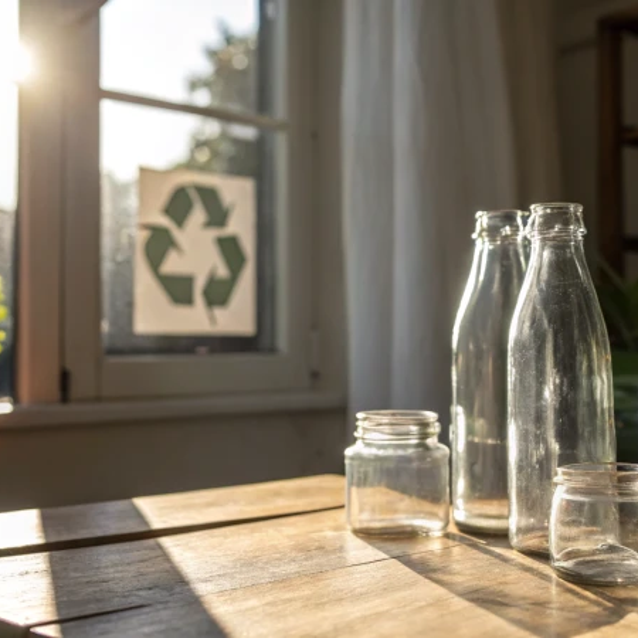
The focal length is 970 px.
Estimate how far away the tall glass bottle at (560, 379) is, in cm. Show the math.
Edges: (549, 203), (547, 553)
True span ~ 29.7 cm
Span in the image = sqrt((549 - 547)**2 + (553 - 203)**2) = 350 px
Distance = focal length * true span / span in the image = 970 * 29.7 / 350 = 82.3 cm
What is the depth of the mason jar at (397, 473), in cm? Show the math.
Edges: (396, 409), (396, 536)
True span ~ 12.2 cm
Span in the image = 536 - 409 = 127 px
Distance = focal length * true span / span in the image = 970 * 12.2 / 127 = 93.2 cm
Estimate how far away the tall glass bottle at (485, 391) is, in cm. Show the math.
Edges: (495, 209), (473, 532)
True span ~ 31.9 cm
Span in the image = sqrt((495 - 473)**2 + (532 - 209)**2) = 324 px
Distance = focal length * true span / span in the image = 970 * 31.9 / 324 = 95.5 cm
